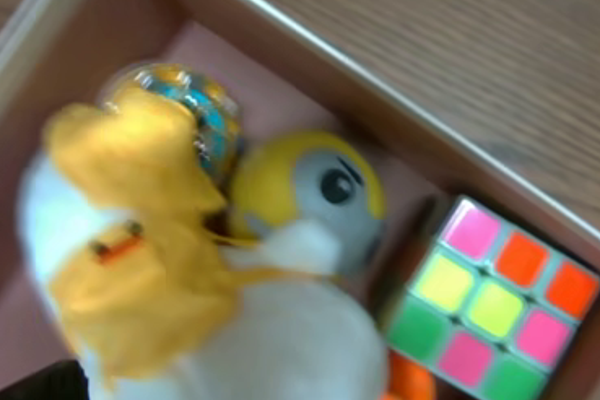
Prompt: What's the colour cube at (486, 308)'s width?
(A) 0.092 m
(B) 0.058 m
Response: (B) 0.058 m

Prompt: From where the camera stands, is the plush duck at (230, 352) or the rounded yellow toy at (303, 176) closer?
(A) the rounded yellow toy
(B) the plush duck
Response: (B) the plush duck

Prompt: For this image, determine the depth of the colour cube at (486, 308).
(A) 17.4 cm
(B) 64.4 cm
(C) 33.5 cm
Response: (A) 17.4 cm

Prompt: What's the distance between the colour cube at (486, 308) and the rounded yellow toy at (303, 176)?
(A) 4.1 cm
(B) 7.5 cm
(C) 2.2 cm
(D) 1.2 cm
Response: (B) 7.5 cm

